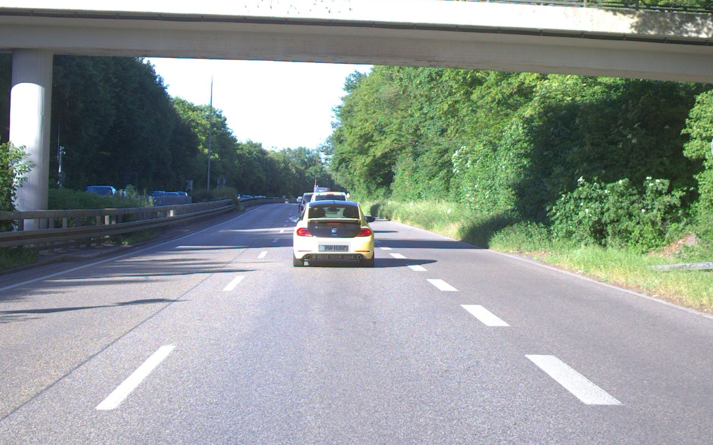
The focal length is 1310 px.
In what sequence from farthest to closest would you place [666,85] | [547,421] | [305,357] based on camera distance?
1. [666,85]
2. [305,357]
3. [547,421]

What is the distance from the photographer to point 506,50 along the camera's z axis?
3275 centimetres

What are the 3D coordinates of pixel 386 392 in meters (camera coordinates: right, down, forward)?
(0.24, 1.36, 10.58)

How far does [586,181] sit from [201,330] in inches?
962

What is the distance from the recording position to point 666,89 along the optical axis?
37721mm

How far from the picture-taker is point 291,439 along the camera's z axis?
848cm

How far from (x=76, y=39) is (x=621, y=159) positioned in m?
15.7

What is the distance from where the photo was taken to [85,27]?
32.5 meters

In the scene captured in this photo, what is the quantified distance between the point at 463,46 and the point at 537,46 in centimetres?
186

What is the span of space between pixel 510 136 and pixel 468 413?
4671 centimetres

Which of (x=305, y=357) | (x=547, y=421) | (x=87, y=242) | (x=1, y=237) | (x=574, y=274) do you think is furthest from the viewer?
(x=87, y=242)

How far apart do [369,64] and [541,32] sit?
533 cm

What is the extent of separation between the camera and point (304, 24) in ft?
103

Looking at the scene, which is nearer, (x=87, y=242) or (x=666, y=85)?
(x=87, y=242)

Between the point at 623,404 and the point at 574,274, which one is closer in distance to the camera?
the point at 623,404

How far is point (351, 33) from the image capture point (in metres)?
32.3

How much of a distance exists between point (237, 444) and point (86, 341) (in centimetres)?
587

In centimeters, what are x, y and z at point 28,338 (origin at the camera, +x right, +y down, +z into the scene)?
(-354, 125, 1415)

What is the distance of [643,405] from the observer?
10.1 metres

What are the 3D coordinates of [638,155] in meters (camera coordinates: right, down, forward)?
(8.01, -1.90, 37.24)

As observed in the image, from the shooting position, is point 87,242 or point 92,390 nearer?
point 92,390

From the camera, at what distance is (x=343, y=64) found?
115 ft

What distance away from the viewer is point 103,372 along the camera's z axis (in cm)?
1157
